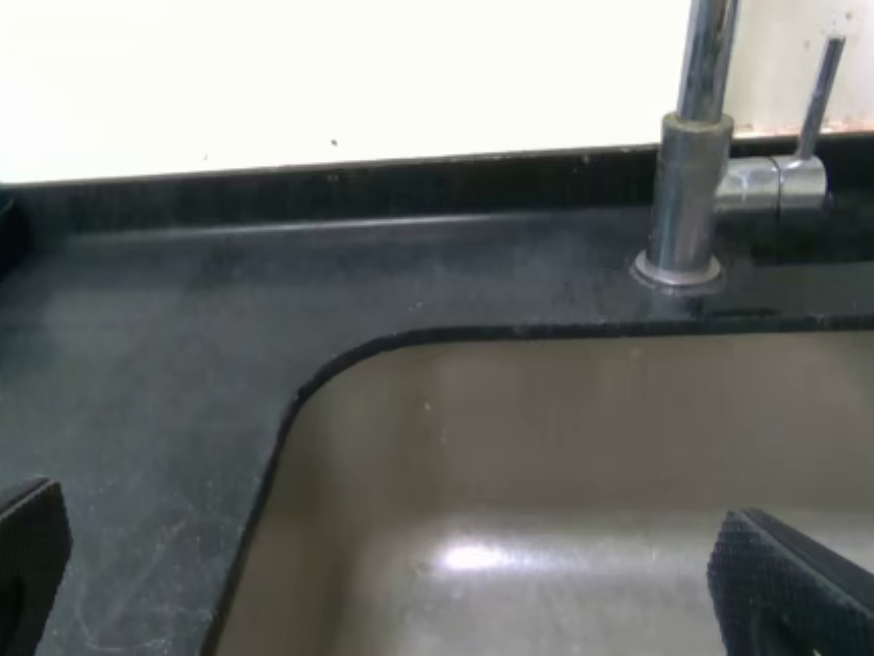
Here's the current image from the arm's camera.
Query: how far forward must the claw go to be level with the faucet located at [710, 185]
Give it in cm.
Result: 28.8
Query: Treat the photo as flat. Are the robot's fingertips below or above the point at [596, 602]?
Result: above
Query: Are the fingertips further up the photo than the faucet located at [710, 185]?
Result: no
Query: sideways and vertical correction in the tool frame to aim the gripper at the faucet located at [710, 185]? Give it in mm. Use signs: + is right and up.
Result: +173, -44
